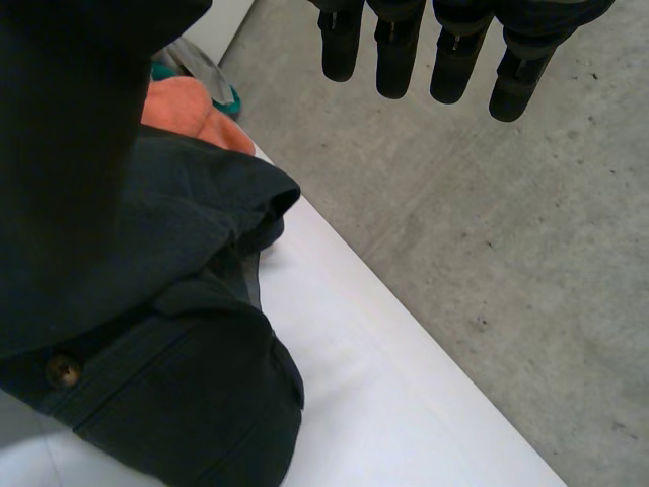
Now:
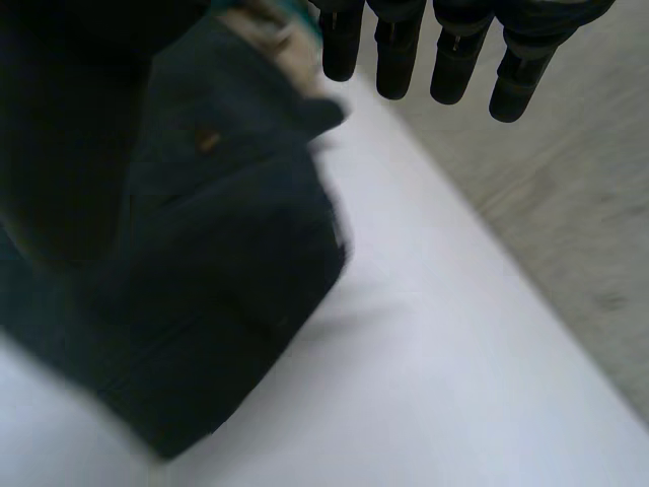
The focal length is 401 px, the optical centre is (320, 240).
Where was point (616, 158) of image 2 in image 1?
[466, 202]
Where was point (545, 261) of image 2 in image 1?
[424, 295]
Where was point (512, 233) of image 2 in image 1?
[395, 273]
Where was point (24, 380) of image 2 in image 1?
out of view
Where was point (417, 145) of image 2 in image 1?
[305, 199]
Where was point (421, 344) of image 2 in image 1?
[314, 384]
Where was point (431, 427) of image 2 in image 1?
[327, 465]
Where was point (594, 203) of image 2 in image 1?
[456, 240]
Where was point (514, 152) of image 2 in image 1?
[388, 201]
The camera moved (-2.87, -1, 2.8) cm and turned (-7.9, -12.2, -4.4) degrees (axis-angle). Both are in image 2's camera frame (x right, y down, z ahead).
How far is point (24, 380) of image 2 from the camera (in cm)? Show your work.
Match in image 1: out of view, so can't triangulate
Depth by eye ~ 26.7 cm
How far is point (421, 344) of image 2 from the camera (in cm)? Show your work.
Match in image 1: (314, 384)
Lens distortion: small
Without the rotation = (314, 384) rotated by (7.9, 12.2, 4.4) degrees = (390, 328)
Parallax in x = 390 - 421 = -31 px
Pixels from centre = 390 - 320 = 70 px
Depth = (focal length * move right - pixels from centre * move ahead) / parallax = (401 * (-2.87) - 70 * 2.8) / (-31) = (-1150.87 - 196) / (-31) = -1346.87 / (-31) = 43.4 cm
